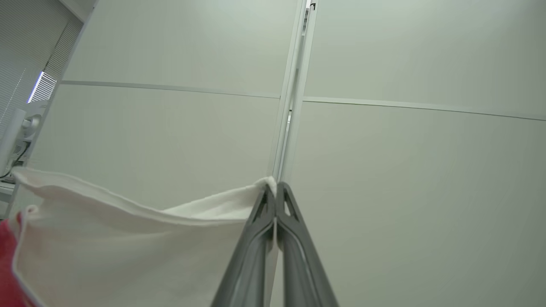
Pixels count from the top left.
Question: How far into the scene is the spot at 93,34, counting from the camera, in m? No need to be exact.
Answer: Approx. 0.88 meters

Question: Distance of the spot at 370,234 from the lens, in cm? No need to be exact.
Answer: Approx. 57 centimeters

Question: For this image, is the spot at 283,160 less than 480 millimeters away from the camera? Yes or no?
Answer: No

